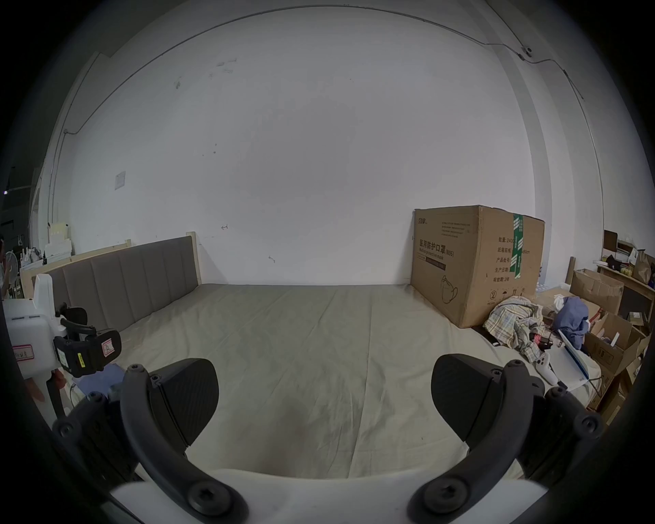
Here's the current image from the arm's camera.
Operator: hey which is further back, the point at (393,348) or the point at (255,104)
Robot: the point at (255,104)
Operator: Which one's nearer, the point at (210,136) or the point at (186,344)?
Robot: the point at (186,344)
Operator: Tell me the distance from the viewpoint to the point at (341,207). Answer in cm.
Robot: 116.5 centimetres
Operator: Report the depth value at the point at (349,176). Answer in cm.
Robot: 112.1 centimetres
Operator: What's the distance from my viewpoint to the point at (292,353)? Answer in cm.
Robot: 57.2 centimetres
